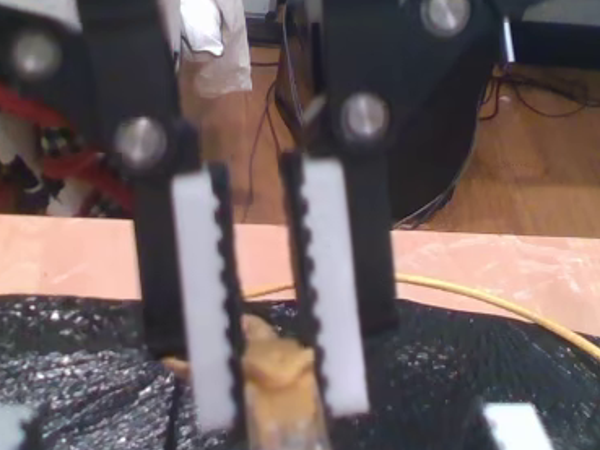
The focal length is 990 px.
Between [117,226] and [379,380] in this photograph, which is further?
[117,226]

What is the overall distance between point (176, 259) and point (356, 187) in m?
0.026

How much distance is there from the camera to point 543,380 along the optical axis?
52.9cm

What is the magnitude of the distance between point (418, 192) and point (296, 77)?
0.358 metres

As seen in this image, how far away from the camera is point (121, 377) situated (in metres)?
0.494

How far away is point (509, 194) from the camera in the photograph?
200.9 centimetres

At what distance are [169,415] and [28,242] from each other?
241mm

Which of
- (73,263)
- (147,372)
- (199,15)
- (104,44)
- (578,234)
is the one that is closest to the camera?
(104,44)

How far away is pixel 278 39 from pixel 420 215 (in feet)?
1.981

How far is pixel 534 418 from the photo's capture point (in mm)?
122

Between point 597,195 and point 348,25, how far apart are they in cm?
201.3

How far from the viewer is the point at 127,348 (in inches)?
20.04

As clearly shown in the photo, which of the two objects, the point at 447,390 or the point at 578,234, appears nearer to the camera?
the point at 447,390

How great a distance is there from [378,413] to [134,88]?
0.393 metres

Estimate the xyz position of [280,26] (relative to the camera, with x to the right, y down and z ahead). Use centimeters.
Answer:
(-4.3, -44.0, 218.3)

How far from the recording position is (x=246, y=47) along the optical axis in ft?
4.635

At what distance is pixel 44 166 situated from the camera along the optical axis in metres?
1.187

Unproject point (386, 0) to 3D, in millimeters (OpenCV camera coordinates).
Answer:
(11, -28, 125)

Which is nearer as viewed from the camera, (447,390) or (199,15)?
(447,390)

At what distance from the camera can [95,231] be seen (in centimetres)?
69.6

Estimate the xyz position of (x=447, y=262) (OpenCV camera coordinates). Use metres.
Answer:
(0.107, 0.027, 0.722)

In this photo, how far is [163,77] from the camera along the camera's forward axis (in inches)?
4.97

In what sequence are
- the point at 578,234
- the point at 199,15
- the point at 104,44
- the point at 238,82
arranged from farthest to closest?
the point at 578,234 → the point at 238,82 → the point at 199,15 → the point at 104,44
